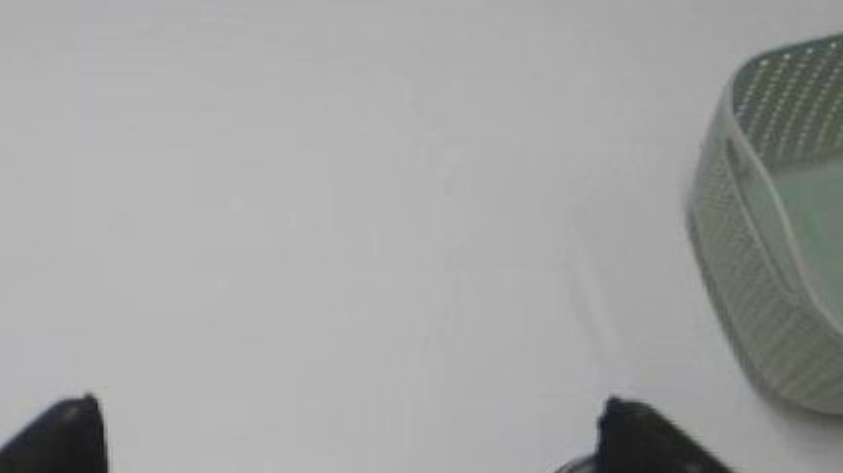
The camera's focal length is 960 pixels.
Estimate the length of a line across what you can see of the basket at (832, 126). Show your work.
Actual size: about 16.1 cm
Edge pixels: (821, 40), (821, 409)
Size in pixels = 409 - 40 = 369 px
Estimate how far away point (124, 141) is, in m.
0.481
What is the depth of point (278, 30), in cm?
52.3
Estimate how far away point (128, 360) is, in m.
0.422
